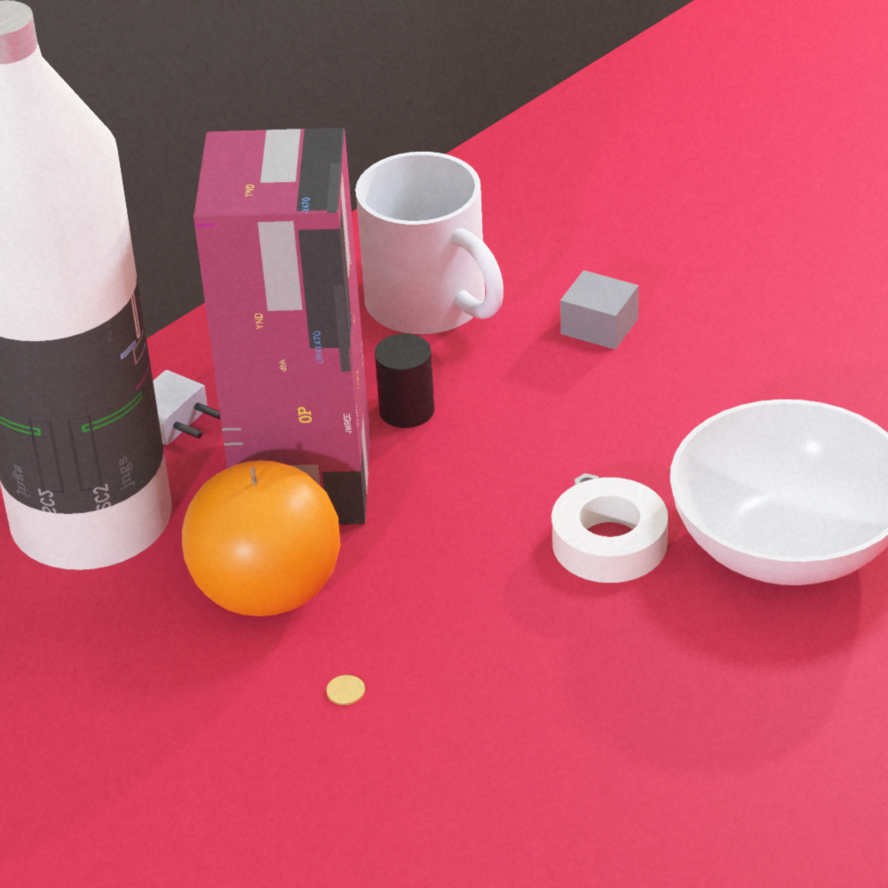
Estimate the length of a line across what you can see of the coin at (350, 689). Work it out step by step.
True size ≈ 1.9 cm
Edge pixels: (327, 689), (364, 689)
Size in the image = 364 - 327 = 37 px
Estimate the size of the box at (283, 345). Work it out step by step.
True size ≈ 17.9 cm
Edge pixels: (265, 129), (293, 466)
Size in the image = √((293 - 265)² + (466 - 129)²) = 338 px
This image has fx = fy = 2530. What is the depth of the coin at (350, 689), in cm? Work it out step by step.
Distance = focal length · true size / size in the image = 2530 · 1.9 / 37 = 129.9 cm
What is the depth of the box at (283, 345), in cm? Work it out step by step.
Distance = focal length · true size / size in the image = 2530 · 17.9 / 338 = 134.0 cm
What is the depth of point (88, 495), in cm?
130.6
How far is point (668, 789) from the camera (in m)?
1.21
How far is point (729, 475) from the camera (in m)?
1.35
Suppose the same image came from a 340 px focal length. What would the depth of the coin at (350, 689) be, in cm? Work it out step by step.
Distance = focal length · true size / size in the image = 340 · 1.9 / 37 = 17.5 cm
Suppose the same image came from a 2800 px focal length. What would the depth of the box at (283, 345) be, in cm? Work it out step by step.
Distance = focal length · true size / size in the image = 2800 · 17.9 / 338 = 148.3 cm
